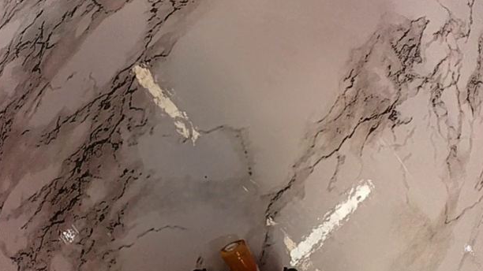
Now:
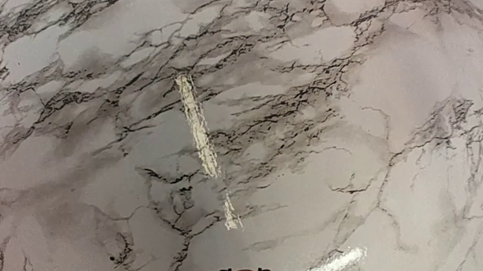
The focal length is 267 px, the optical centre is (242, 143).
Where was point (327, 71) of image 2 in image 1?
[107, 103]
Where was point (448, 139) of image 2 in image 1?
[393, 109]
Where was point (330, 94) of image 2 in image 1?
[119, 143]
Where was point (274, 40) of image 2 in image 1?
[31, 96]
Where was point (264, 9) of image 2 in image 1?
[17, 53]
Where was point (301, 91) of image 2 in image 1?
[78, 161]
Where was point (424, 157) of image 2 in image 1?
[347, 167]
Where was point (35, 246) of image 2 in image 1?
out of view
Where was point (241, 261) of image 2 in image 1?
out of view
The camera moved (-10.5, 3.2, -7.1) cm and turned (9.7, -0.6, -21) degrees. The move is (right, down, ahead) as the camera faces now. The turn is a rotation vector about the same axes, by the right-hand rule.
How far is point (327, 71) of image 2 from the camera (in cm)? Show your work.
In image 1: (107, 103)
Lens distortion: too large to triangulate
Depth by eye ≈ 17.1 cm
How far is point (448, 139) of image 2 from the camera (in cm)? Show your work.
In image 1: (393, 109)
Lens distortion: too large to triangulate
Depth by eye ≈ 17.6 cm
